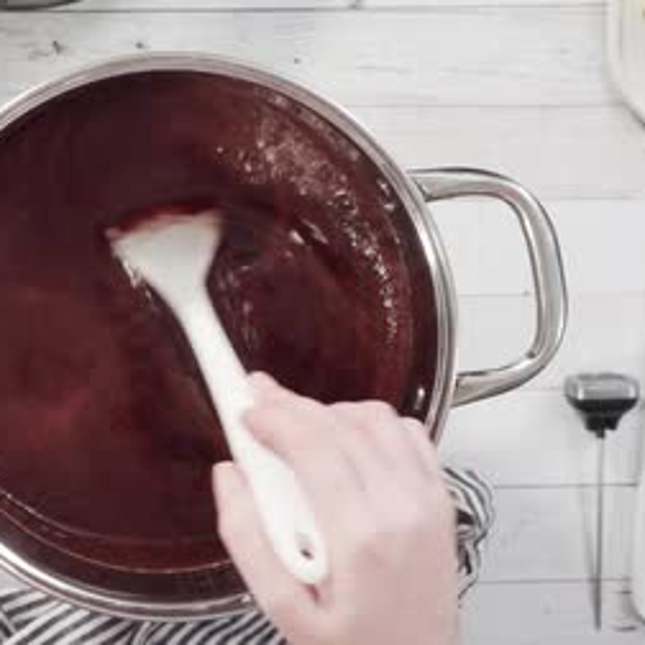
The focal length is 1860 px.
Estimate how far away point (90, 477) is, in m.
0.893
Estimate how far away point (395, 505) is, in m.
0.752
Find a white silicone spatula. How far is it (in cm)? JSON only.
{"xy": [223, 374], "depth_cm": 83.7}
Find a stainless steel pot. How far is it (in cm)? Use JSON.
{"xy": [334, 116], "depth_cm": 82.6}
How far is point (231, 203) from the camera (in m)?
0.902
